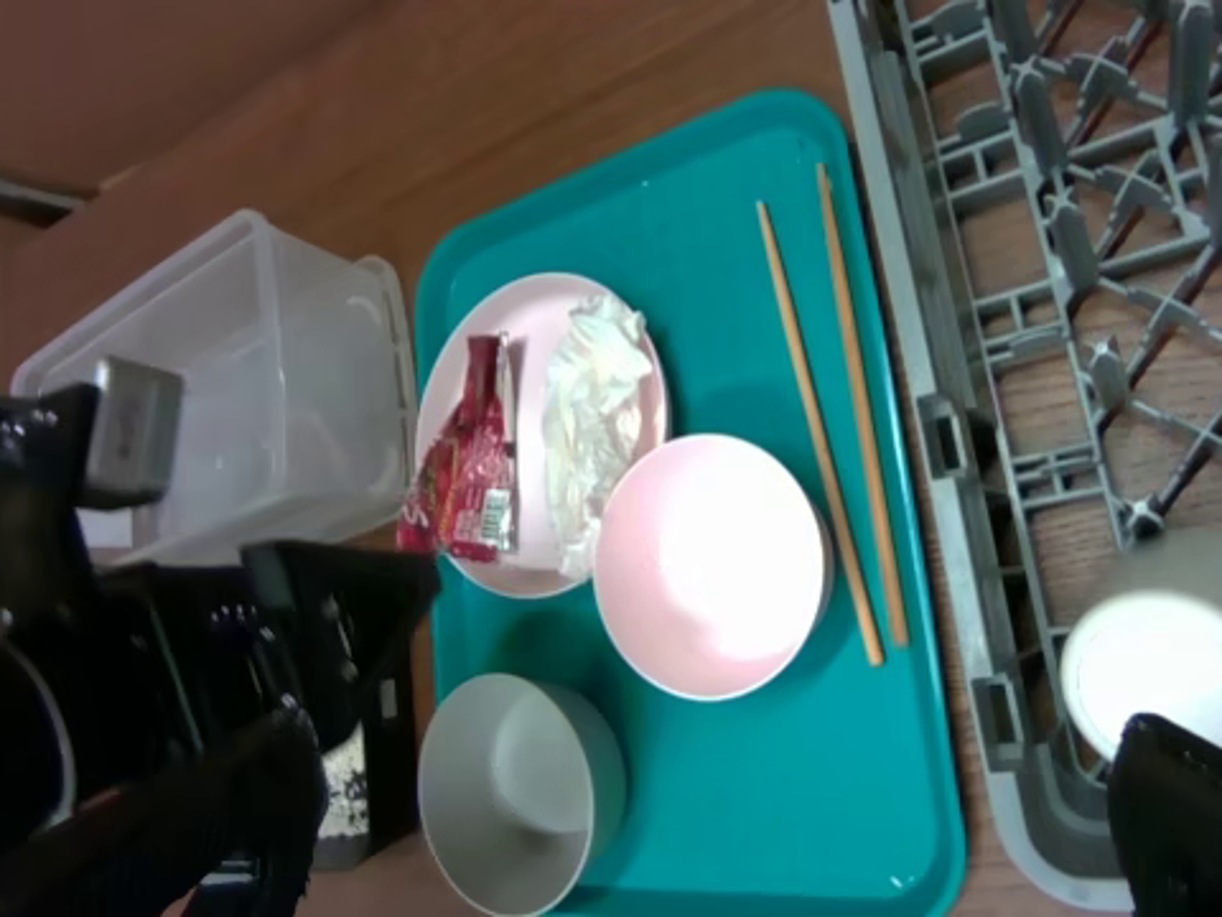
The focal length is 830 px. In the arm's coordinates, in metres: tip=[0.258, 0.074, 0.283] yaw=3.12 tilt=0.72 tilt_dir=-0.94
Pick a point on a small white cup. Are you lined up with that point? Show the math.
Small white cup: pixel (1192, 668)
Where the gripper would land if it went straight down: (999, 629)
Error right in the picture ≈ 0.054 m
Error up in the picture ≈ -0.007 m
Picture right, in the arm's axes = (cos(yaw), sin(yaw)) = (cos(3.12), sin(3.12)) = (-1.000, 0.022)
Picture up, in the arm's axes = (-sin(yaw), cos(yaw)) = (-0.022, -1.000)
Move = error right · picture right + error up · picture up = 0.054 · (-1.000, 0.022) + (-0.007) · (-0.022, -1.000) = (-0.054, 0.008) m
New position = tip + move = (0.258, 0.074) + (-0.054, 0.008) = (0.204, 0.082) m
Length of the move = √((-0.054)² + 0.008²) = 0.055 m
Lined up (within 0.02 m)? 0.055 ≥ 0.02, so no
